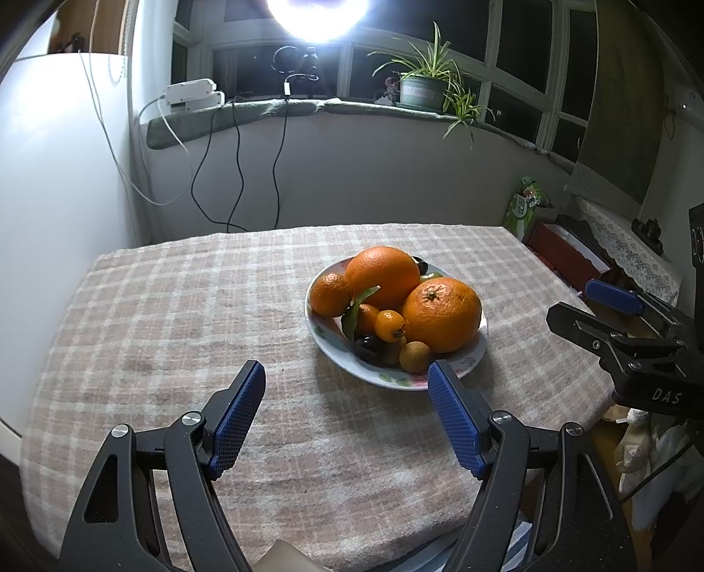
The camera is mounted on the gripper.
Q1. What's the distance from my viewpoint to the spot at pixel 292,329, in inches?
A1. around 10.3 inches

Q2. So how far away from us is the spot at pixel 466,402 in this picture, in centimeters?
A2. around 8.2 centimeters

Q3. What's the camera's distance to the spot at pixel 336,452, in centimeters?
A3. around 17.2 centimeters

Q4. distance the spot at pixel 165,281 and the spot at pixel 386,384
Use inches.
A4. around 11.7 inches

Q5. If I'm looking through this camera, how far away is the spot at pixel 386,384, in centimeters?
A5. around 18.5 centimeters

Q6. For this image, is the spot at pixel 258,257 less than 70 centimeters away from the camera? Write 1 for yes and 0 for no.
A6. 1

